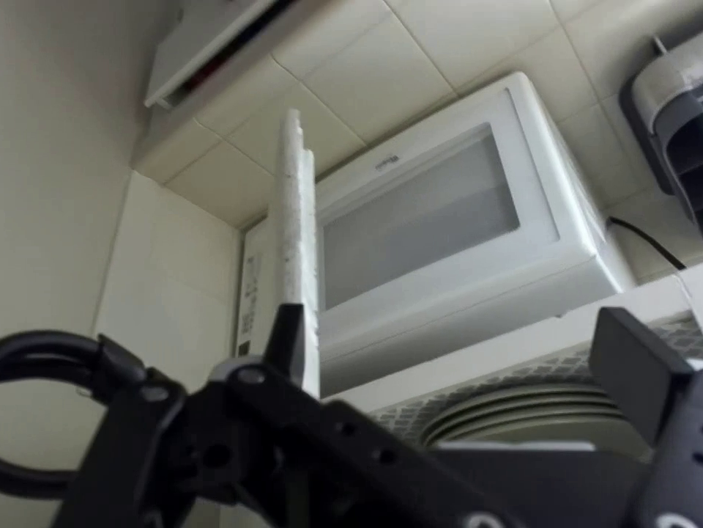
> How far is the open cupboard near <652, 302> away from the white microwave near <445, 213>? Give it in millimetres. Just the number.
263
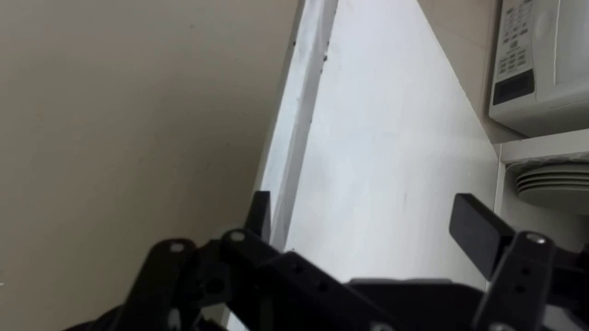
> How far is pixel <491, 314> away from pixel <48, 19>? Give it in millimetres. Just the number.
528
